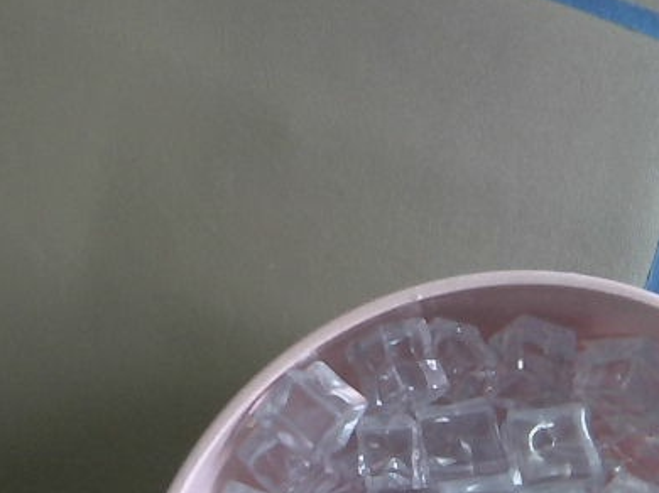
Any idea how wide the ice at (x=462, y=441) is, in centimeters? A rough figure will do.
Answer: 2 cm
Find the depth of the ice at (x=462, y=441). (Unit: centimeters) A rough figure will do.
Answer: 24 cm
